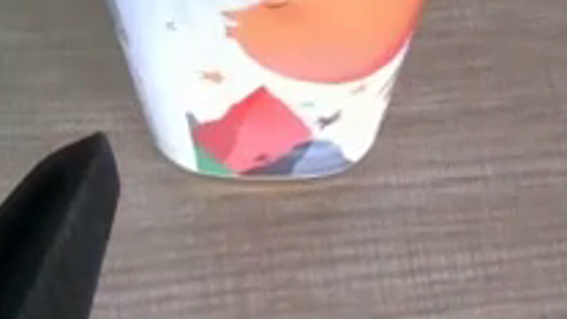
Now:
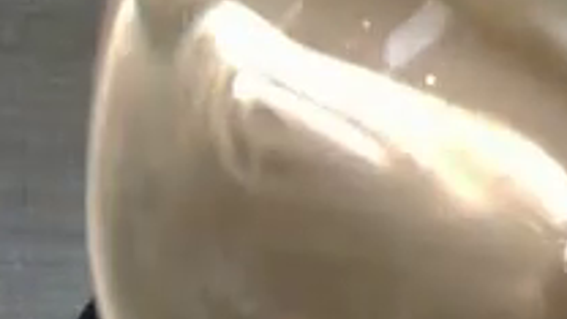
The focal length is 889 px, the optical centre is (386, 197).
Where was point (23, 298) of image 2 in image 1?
out of view
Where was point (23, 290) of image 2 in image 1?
out of view
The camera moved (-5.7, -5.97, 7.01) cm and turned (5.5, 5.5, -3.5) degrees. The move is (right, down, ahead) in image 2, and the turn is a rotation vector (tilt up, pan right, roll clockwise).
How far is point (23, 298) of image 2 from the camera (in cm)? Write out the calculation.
In image 1: out of view, so can't triangulate
Depth by eye ~ 16.5 cm
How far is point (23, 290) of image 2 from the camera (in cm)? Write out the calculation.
In image 1: out of view, so can't triangulate
Depth by eye ~ 16.6 cm
